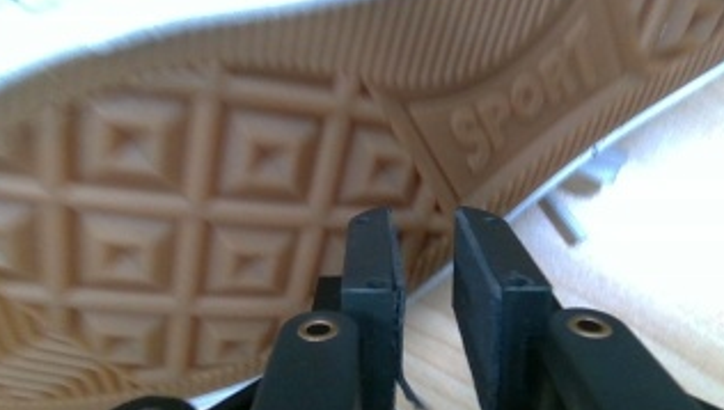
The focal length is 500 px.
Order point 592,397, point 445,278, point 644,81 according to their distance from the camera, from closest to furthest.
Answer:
point 592,397
point 644,81
point 445,278

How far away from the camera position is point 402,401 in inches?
5.47

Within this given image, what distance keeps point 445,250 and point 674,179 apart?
0.261ft

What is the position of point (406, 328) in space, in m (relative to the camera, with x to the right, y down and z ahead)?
(0.013, 0.036, 0.143)

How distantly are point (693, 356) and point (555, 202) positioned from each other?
58mm

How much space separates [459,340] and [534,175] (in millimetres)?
52

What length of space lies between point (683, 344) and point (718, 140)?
0.211ft

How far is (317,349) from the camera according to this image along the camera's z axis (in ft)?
0.213

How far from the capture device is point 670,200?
14.7 cm

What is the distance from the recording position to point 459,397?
5.43 inches

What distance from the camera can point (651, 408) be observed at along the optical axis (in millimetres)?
51

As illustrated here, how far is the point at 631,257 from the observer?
14.4cm

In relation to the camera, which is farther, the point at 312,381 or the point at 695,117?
the point at 695,117

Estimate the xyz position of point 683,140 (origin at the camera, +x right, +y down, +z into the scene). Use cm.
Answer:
(10.0, -2.0, 15.1)

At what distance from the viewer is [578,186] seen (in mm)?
149

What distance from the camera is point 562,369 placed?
0.207 feet

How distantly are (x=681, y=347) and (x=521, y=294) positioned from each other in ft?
0.329

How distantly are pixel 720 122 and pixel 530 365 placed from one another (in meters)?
0.128

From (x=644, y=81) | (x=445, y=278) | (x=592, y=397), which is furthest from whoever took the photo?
(x=445, y=278)

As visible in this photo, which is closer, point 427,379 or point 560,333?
point 560,333

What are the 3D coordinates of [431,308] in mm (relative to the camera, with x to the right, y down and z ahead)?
(20, 30, 142)

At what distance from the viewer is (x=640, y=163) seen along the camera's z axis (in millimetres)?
150

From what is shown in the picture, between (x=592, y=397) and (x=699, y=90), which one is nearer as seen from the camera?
(x=592, y=397)
